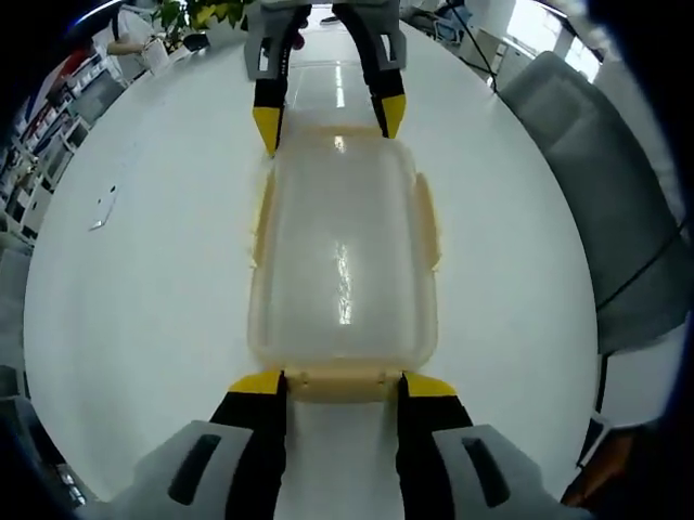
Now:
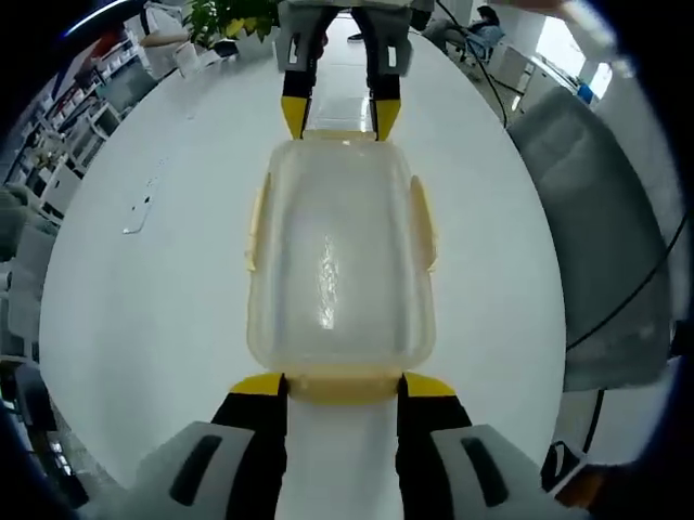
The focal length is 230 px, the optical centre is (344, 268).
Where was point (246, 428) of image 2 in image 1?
on the gripper
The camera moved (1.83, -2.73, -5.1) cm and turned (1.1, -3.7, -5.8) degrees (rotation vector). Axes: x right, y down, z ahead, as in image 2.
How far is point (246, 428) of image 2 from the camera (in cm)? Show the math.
In image 1: it moves with the camera, so can't triangulate
Depth ≈ 6.0 cm
